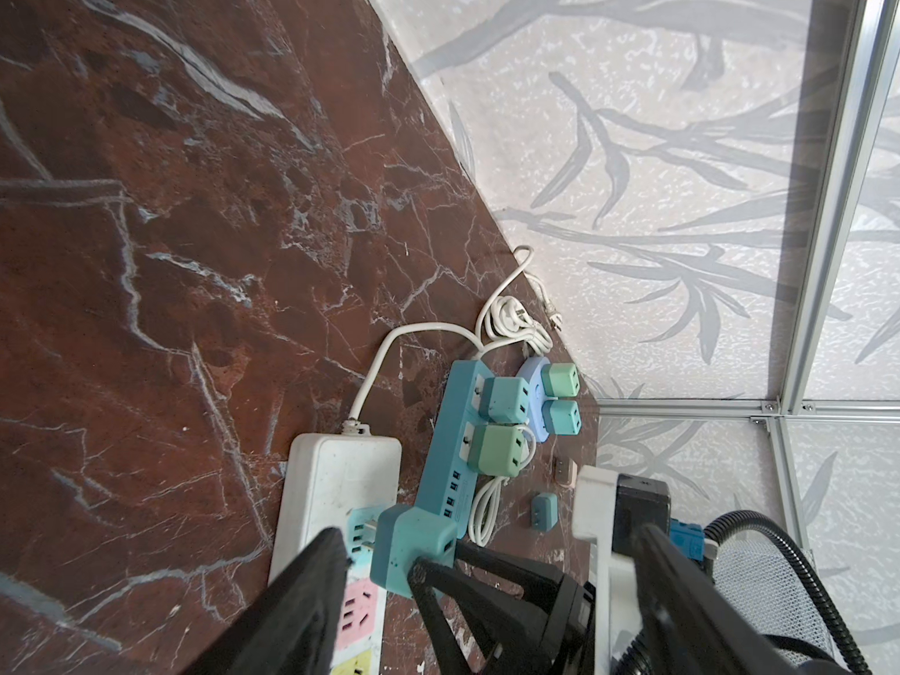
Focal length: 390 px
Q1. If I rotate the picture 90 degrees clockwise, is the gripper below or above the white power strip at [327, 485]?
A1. Below

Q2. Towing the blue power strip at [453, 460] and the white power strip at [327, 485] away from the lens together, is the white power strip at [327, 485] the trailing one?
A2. Yes

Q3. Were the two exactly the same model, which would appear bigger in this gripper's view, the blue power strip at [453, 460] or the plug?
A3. The plug

